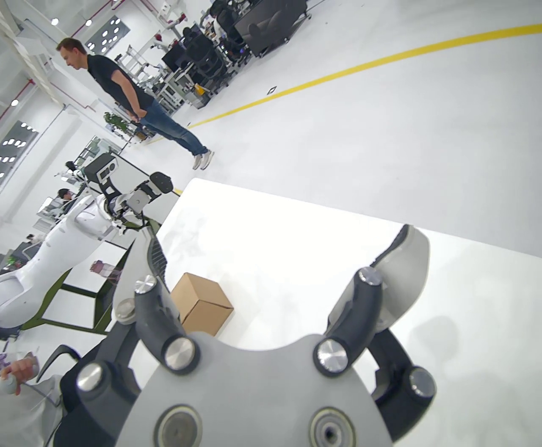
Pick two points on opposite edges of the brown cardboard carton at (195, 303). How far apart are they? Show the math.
Real size ≈ 11.5 cm
Edge pixels: (173, 287), (223, 323)
Size in pixels = √((223 − 173)² + (323 − 287)²) = 62 px
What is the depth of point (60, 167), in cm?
475.3
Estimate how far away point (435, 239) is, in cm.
22.8
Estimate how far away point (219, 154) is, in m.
2.46
